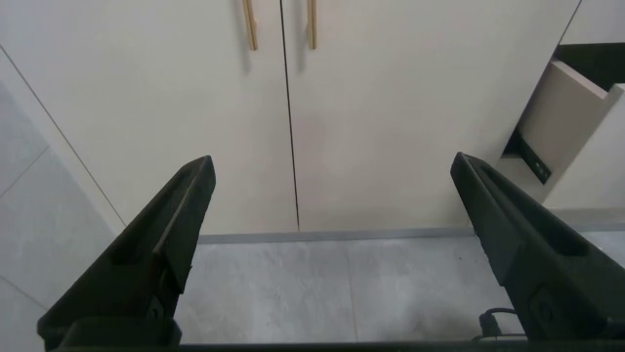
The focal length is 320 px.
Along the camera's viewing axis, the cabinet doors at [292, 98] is 51.1 centimetres out.
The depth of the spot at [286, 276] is 80.6 centimetres.
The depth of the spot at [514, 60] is 47.8 centimetres.
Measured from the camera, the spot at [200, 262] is 83.6 centimetres away.
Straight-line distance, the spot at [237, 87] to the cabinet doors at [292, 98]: 8.6 centimetres.
